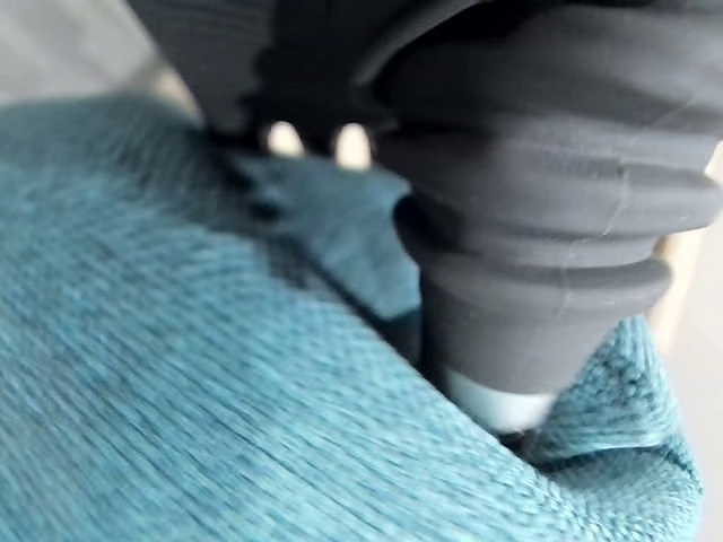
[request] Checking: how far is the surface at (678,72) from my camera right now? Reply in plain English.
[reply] 8 cm.
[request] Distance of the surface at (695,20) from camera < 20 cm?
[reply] yes
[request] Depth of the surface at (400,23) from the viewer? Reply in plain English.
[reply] 8 cm from the camera.
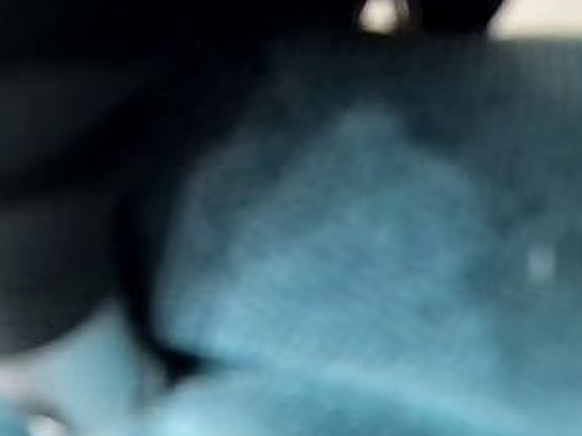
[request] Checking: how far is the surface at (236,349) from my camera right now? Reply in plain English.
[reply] 8 cm.
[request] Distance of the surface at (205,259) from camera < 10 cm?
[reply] yes
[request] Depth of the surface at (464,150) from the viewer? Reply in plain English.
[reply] 7 cm from the camera.
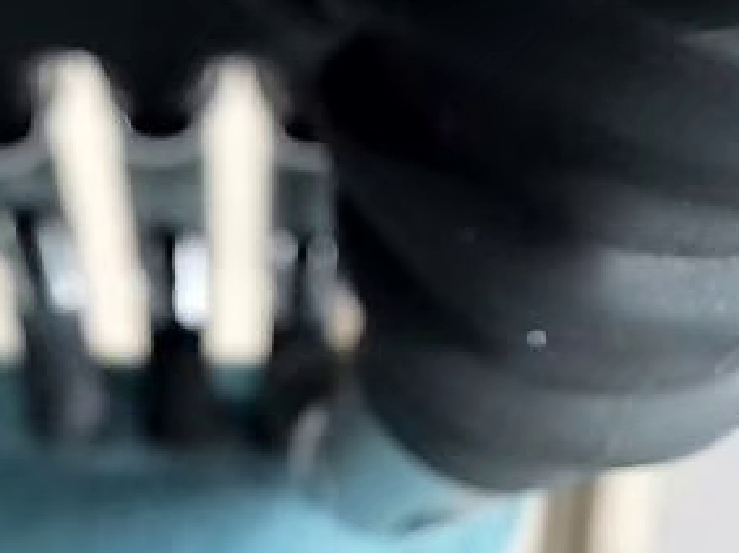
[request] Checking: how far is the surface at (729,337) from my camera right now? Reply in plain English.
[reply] 7 cm.
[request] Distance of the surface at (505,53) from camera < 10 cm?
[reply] yes
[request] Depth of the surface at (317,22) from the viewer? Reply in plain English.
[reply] 9 cm from the camera.
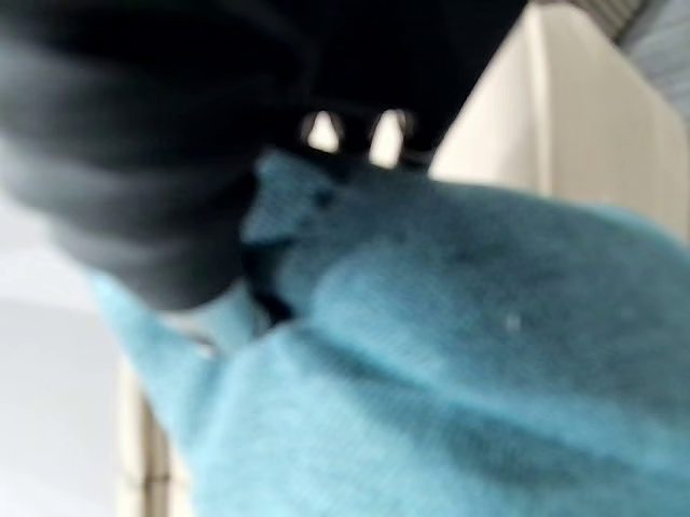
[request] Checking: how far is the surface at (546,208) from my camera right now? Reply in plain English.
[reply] 8 cm.
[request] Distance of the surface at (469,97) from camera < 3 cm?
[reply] no
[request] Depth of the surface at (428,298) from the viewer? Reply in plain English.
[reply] 7 cm from the camera.
